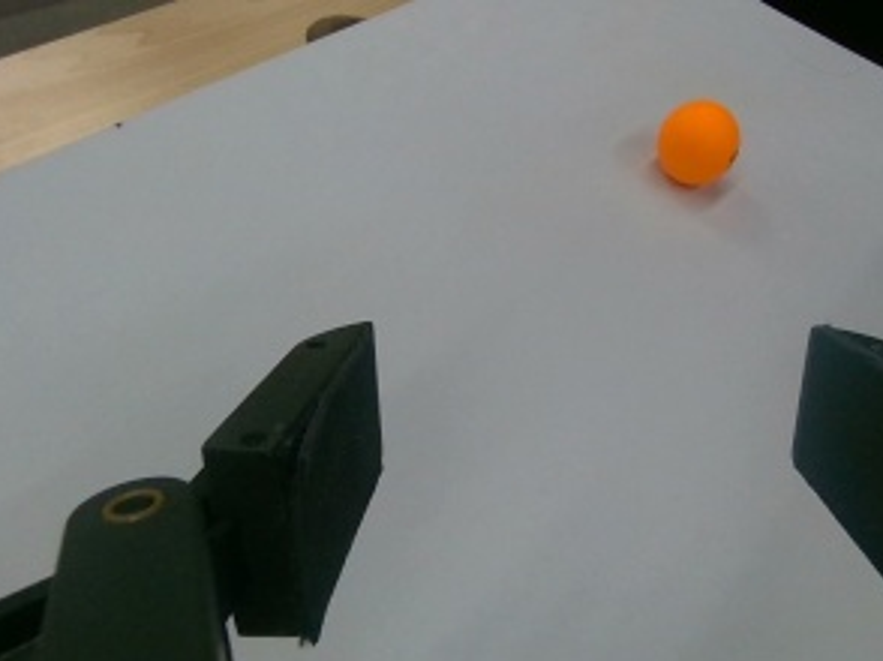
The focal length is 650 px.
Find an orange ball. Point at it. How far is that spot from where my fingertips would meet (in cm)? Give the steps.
Where the fingertips would meet: at (580, 372), depth ≈ 11.2 cm
Orange ball: at (698, 142), depth ≈ 31.2 cm
Ahead = object depth - fingertip depth = 31.2 - 11.2 = 20.0 cm
Right of the fingertips ≈ 7.4 cm
Down from the fingertips ≈ -10.6 cm
Total distance = √(ahead² + right² + down²) = √(20.0² + 7.4² + (-10.6)²) = 23.8 cm
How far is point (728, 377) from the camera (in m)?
0.272
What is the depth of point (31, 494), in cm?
20.1
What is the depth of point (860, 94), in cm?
41.1
